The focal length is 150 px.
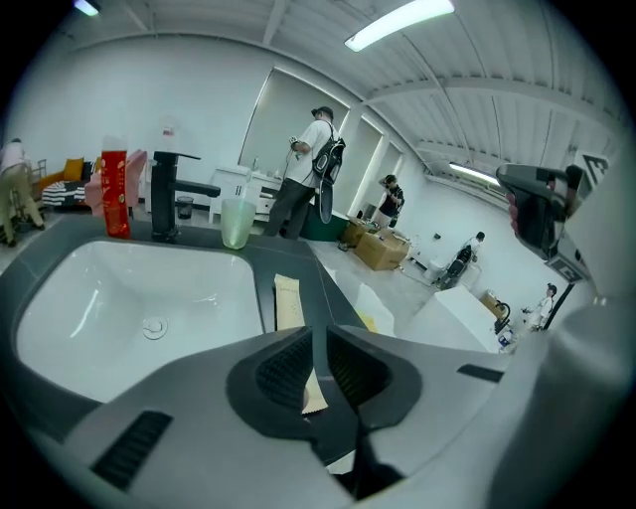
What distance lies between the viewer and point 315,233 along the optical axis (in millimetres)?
2592

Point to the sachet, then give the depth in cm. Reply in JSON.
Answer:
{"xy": [286, 301], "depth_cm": 24.2}

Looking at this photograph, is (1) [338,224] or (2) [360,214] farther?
(2) [360,214]

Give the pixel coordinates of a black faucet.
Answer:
(169, 194)

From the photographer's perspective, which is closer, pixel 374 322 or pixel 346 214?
pixel 374 322

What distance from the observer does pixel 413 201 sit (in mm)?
4246

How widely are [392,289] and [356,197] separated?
2.351m

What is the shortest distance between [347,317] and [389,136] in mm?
4092

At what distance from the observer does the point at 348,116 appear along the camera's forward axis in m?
2.310

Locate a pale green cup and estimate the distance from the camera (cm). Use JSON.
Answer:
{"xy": [236, 222], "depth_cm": 29.8}

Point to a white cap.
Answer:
(115, 144)

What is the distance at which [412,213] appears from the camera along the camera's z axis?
453.2 cm

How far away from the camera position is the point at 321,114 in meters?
1.271

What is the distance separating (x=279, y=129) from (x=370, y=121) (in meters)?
1.935

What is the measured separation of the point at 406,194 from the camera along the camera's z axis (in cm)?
395.8

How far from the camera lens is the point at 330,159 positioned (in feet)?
4.578

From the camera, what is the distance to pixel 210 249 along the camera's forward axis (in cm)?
30.0

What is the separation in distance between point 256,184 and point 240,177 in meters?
0.232

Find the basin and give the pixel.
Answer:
(150, 289)

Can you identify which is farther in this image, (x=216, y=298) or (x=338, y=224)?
(x=338, y=224)

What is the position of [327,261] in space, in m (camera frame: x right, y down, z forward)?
(0.113, 0.104, 2.179)

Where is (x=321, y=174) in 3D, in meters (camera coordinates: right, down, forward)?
(0.019, -0.825, 1.436)
